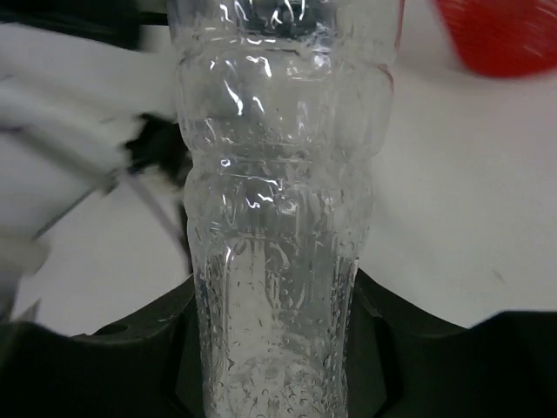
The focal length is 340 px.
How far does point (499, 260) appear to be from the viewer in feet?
0.998

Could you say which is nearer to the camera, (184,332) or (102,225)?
(184,332)

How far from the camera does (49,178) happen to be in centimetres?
81.8

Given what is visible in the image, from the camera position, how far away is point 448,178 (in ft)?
1.207

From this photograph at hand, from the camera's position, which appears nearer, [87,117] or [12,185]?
[87,117]

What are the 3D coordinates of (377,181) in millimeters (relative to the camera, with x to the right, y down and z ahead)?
(115, -36, 416)

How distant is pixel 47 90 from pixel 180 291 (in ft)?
1.426

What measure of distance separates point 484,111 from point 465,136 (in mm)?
37

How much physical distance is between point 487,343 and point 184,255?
520 mm

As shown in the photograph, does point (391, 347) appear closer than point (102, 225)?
Yes

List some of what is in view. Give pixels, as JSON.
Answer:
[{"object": "bottle", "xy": [278, 218]}]

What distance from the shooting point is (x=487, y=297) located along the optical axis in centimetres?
29.5

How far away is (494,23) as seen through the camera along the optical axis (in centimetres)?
34.0

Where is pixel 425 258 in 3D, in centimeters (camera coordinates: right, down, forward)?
(14.2, 4.7, 34.0)

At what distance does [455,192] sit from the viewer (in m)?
0.357

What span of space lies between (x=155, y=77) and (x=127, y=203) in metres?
0.269

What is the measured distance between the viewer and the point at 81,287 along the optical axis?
0.652 meters

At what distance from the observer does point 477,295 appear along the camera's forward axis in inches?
11.81
